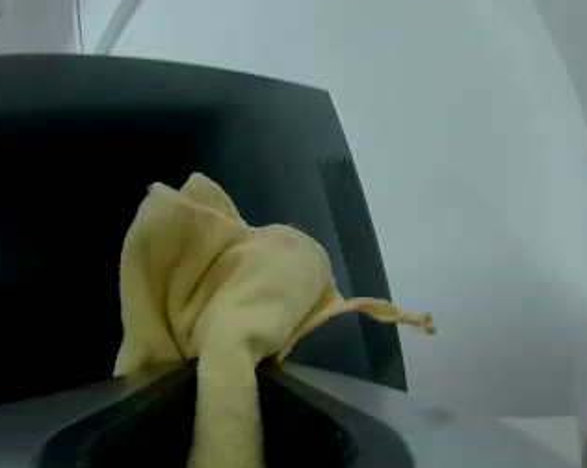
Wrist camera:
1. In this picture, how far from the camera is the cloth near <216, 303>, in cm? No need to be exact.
about 10 cm
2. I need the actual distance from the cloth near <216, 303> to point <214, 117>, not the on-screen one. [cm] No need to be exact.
about 12 cm
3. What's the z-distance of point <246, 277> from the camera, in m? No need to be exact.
about 0.11 m
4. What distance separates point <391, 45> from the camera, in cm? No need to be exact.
about 45 cm
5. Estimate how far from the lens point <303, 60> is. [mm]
about 547 mm
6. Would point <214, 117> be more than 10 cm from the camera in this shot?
yes
